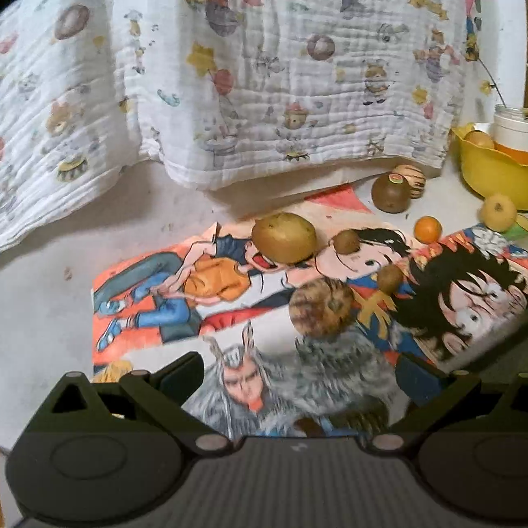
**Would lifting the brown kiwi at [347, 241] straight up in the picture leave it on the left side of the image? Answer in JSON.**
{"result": "no"}

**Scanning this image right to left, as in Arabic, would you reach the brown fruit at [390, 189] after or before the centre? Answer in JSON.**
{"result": "before"}

